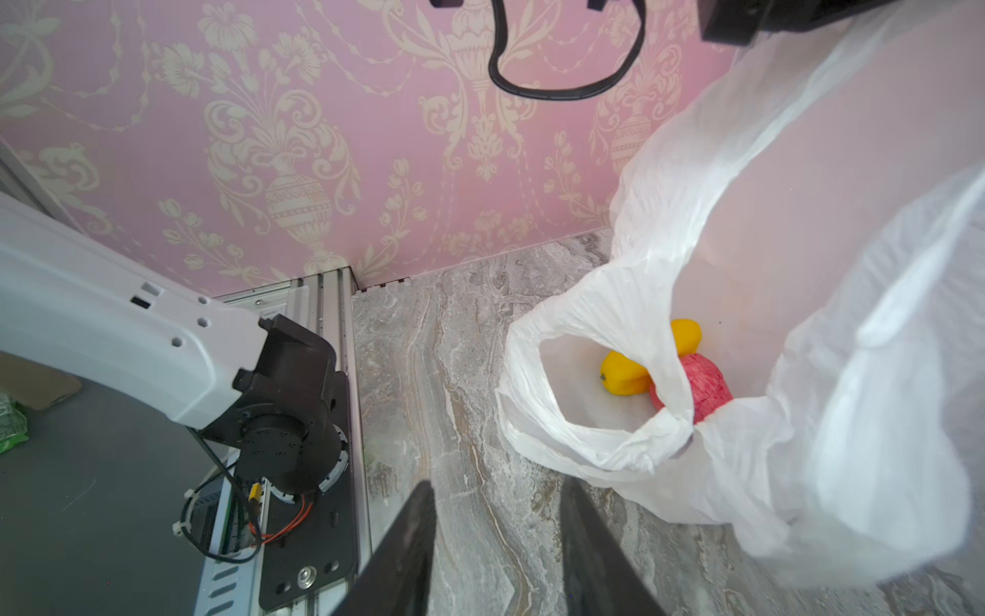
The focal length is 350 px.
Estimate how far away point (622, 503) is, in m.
0.307
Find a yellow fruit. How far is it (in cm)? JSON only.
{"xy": [624, 375], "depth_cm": 36.1}
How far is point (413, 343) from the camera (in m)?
0.448
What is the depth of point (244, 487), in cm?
32.8
